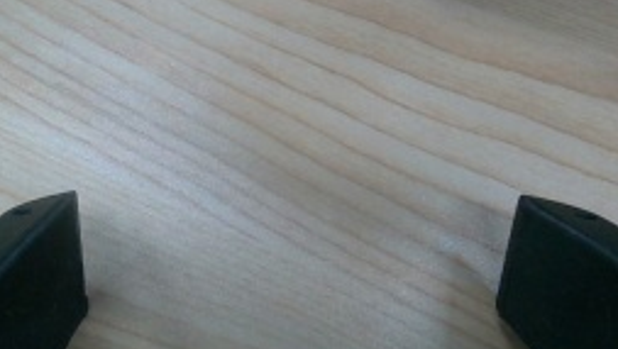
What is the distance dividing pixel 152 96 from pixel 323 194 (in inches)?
1.84

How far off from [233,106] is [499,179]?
0.062 m

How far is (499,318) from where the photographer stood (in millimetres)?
106

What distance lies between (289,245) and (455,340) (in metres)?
0.036

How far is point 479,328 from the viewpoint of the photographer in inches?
4.13

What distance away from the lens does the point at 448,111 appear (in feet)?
0.427

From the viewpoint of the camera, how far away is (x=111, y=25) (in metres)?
0.133

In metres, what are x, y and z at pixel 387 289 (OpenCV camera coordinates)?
(0.015, 0.023, 0.107)

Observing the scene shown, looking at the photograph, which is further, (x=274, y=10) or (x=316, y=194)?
(x=274, y=10)

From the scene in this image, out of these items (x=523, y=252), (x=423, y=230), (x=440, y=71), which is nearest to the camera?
(x=523, y=252)

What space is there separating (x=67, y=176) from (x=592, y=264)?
9.8 cm

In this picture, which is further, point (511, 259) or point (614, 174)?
point (614, 174)

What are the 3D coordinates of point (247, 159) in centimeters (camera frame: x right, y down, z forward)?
(-1.4, -0.3, 11.8)

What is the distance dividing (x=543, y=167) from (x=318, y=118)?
51 mm

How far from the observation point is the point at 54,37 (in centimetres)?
12.9

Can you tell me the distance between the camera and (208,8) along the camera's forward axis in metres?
0.139

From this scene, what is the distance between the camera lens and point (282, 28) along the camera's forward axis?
138 mm

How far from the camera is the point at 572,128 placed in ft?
0.432

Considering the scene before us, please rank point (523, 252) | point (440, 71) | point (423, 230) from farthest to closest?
point (440, 71) > point (423, 230) > point (523, 252)

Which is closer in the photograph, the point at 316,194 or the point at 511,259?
the point at 511,259

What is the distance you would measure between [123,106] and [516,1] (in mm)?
107

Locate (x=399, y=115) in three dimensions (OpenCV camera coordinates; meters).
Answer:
(0.020, -0.013, 0.128)

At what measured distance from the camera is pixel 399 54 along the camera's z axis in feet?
0.451
